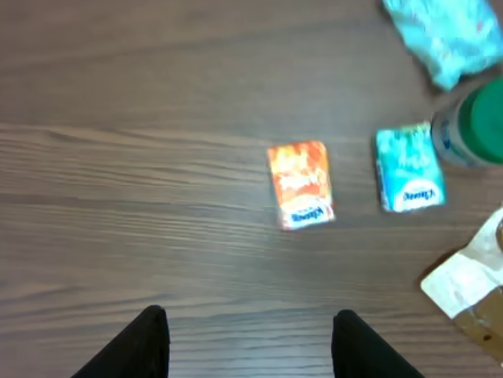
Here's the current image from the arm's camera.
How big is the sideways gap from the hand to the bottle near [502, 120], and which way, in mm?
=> My estimate is 175 mm to the right.
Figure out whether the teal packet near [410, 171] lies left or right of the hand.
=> Right, judging by the image.
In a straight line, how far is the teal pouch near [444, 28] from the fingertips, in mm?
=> Close to 339 mm.
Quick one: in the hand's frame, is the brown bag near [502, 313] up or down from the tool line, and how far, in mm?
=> The TCP, moving up or down in the gripper frame to center on the brown bag near [502, 313], needs to go 163 mm down.
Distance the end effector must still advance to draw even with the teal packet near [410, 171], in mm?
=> 237 mm or so.
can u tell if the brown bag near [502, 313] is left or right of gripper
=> Right, as far as I can tell.
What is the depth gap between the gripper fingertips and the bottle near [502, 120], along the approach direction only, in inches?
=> Approximately 7.8 in.
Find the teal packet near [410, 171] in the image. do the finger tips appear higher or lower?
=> In the image, the finger tips appear lower than the teal packet near [410, 171].
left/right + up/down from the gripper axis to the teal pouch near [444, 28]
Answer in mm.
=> In the gripper's own frame, pointing the fingers straight at the teal pouch near [444, 28] calls for a shift of 161 mm to the right and 63 mm up.
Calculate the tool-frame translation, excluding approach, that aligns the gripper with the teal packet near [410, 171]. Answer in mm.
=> It's 131 mm to the right and 52 mm down.
